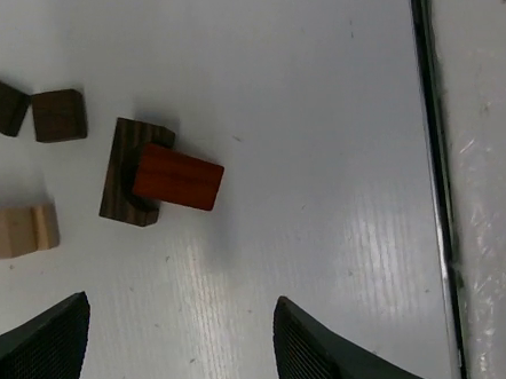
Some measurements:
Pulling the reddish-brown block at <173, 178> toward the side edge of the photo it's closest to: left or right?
Left.
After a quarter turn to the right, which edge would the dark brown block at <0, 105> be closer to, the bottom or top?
Top.
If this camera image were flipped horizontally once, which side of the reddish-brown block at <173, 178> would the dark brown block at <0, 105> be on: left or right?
Right.
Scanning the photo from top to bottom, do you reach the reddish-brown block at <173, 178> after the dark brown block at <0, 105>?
Yes.
